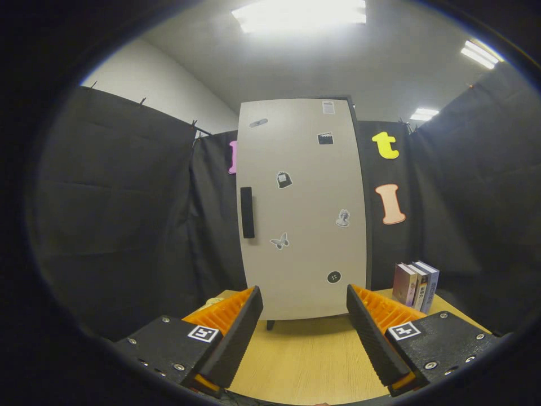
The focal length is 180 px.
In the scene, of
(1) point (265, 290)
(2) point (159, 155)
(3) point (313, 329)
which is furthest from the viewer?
(2) point (159, 155)

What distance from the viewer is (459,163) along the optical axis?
0.615 m

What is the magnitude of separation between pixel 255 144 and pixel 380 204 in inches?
40.77

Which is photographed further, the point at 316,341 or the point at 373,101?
the point at 373,101

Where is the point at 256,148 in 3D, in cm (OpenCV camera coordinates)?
(-4.3, -16.5, 47.4)

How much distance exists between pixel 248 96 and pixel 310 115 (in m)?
2.622

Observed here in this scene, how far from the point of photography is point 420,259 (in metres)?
0.922

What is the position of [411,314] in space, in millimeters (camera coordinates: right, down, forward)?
(79, 77, 65)

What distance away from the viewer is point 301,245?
437 millimetres

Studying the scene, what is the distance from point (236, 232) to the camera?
3.798ft

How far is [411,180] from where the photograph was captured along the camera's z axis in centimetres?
106.2

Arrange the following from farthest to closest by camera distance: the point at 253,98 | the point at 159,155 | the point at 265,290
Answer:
the point at 253,98 > the point at 159,155 > the point at 265,290

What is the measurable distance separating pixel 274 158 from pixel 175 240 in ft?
3.196

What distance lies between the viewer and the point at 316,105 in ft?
1.572

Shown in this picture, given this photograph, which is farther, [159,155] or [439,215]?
[159,155]

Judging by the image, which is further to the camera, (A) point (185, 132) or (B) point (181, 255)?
(A) point (185, 132)

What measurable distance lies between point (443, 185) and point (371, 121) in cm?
86.1

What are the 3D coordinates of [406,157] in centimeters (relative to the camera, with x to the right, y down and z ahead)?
(103.0, -43.4, 110.8)

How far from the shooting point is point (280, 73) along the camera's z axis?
1.869m

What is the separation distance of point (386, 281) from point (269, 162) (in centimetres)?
118.6

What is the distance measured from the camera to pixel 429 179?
3.048 ft

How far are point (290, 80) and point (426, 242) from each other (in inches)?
106.22

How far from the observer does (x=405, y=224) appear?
101.5 cm
